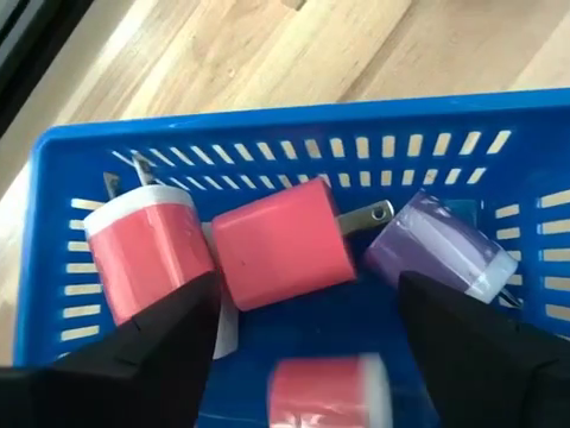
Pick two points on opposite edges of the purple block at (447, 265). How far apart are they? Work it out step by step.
Real size ≈ 3.5 cm
Edge pixels: (390, 222), (493, 300)
Size in the image = √((493 − 390)² + (300 − 222)²) = 129 px
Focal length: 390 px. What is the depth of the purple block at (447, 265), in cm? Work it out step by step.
Depth = focal length × real size / size in the image = 390 × 3.5 / 129 = 10.6 cm
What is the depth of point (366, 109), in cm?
9.2
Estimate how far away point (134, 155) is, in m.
0.12
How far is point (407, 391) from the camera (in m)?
0.13
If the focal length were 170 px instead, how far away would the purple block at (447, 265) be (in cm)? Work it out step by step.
Depth = focal length × real size / size in the image = 170 × 3.5 / 129 = 4.6 cm
